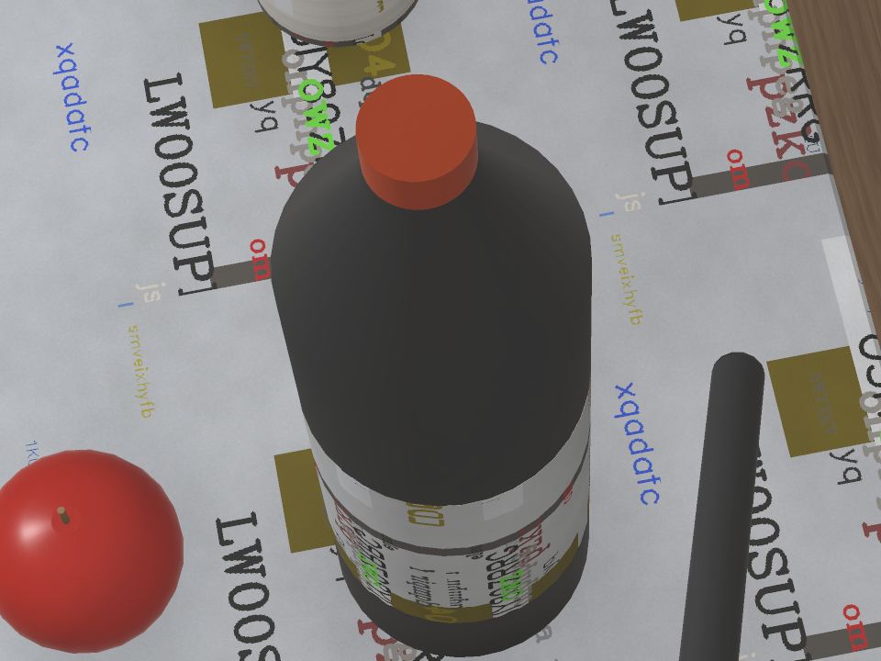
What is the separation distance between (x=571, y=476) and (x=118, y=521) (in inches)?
6.32

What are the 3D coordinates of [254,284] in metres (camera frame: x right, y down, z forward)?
(-0.068, -0.017, 1.026)

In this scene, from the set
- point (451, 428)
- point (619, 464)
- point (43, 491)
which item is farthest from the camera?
point (619, 464)

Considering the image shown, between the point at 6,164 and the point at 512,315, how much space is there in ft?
1.183

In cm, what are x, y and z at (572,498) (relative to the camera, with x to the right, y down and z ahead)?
(4.1, 5.3, 88.4)

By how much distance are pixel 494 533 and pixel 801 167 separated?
246mm

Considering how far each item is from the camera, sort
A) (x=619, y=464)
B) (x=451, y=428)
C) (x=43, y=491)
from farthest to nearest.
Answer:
1. (x=619, y=464)
2. (x=43, y=491)
3. (x=451, y=428)

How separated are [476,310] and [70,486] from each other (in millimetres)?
243

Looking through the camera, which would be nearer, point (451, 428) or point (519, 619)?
point (451, 428)

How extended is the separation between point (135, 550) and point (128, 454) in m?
0.079

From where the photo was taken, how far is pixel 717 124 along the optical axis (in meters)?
1.043

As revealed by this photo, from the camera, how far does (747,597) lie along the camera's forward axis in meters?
0.972

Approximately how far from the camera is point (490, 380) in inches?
29.58

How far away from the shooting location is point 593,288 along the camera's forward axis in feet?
3.345

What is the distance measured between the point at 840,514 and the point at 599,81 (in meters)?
0.190

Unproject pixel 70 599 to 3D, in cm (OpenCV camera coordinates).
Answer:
(-12.1, 8.8, 92.4)

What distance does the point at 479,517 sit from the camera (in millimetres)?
838

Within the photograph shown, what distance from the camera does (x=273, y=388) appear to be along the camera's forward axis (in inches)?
39.76

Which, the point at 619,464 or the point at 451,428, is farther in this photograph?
the point at 619,464

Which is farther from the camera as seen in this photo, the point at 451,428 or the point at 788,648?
the point at 788,648

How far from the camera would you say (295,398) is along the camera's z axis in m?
1.008

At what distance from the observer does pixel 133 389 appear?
101.2 cm

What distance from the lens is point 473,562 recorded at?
2.869 ft
